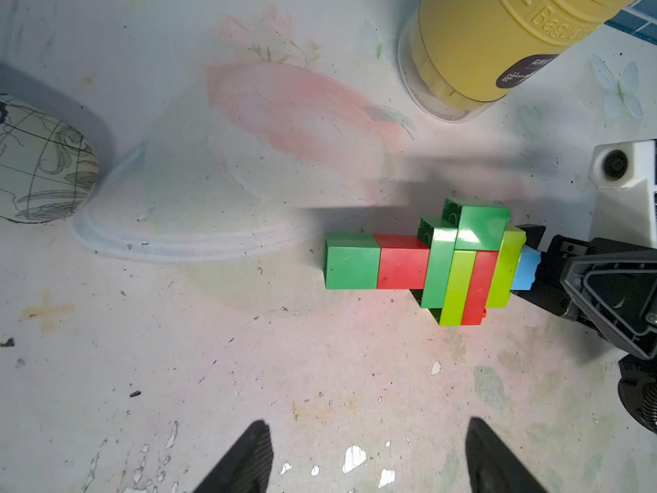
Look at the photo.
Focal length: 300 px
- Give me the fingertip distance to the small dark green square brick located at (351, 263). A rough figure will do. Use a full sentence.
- From the fingertips, the distance to the small dark green square brick located at (351, 263) comes to 12 centimeters.
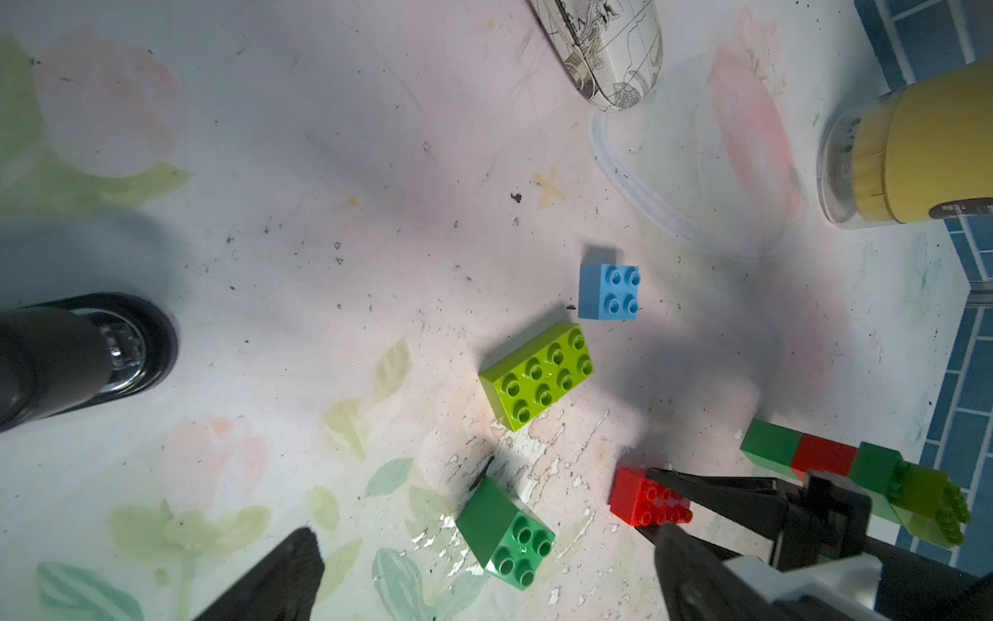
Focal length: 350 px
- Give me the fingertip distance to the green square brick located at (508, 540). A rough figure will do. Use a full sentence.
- From the fingertips, the distance to the green square brick located at (508, 540) comes to 9 centimeters.
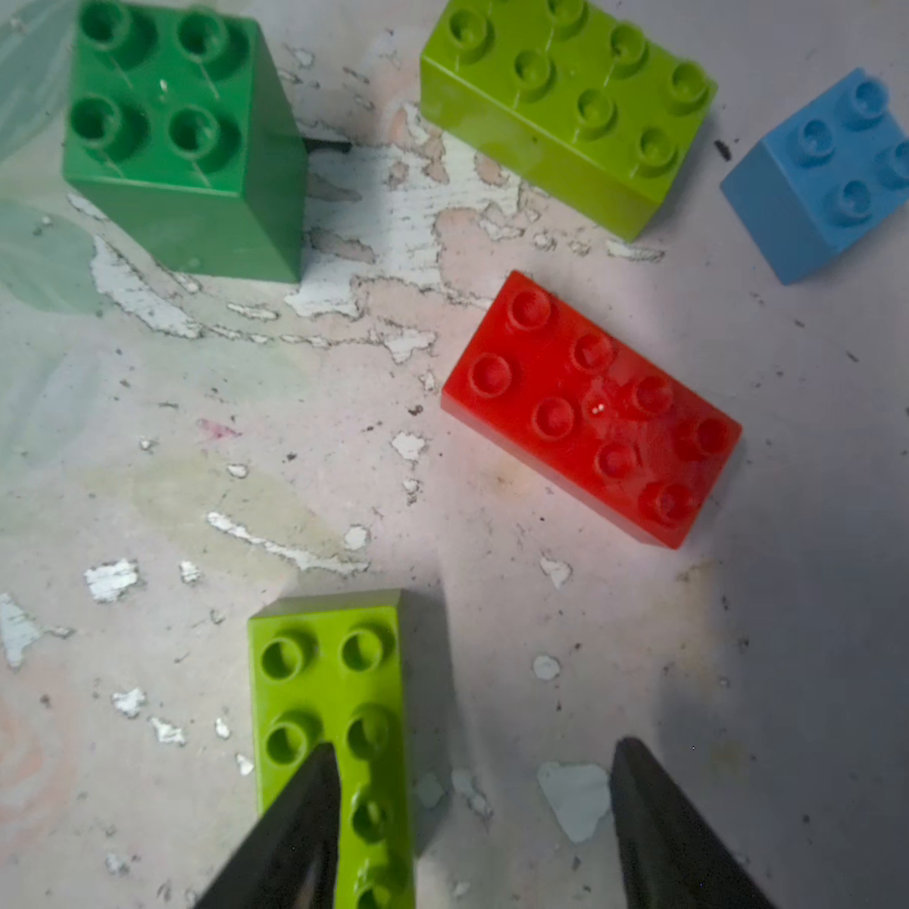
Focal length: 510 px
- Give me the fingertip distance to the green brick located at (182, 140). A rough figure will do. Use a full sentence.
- From the fingertips, the distance to the green brick located at (182, 140) comes to 12 centimeters.
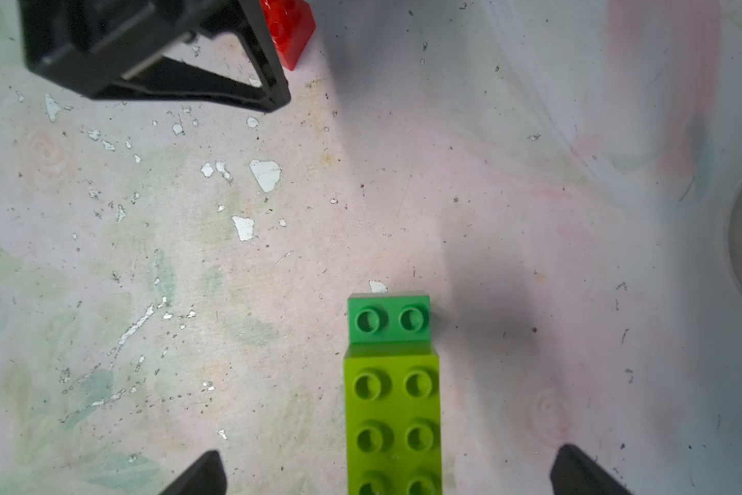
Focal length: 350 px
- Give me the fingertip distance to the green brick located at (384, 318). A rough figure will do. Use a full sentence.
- From the fingertips, the distance to the green brick located at (384, 318) comes to 4 centimeters.
